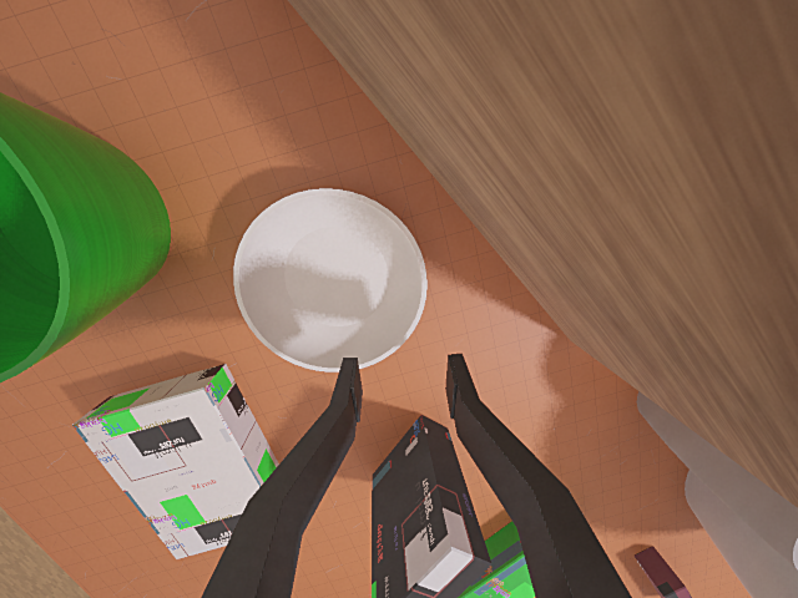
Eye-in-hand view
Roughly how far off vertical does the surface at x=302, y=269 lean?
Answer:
approximately 90°
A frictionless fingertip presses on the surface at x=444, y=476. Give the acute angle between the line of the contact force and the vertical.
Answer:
approximately 90°
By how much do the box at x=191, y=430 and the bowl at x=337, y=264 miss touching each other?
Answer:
approximately 3.9 centimetres
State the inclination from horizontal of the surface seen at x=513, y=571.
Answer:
approximately 2°
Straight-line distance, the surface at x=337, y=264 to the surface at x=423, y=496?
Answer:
approximately 12.9 centimetres
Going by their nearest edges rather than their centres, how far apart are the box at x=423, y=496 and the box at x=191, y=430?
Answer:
approximately 5.6 centimetres
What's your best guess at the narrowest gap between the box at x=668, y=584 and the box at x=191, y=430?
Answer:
approximately 29.6 centimetres
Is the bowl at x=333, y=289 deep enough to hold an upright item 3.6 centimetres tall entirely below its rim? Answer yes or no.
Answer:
no
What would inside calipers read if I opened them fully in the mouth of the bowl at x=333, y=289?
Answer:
approximately 8.7 centimetres
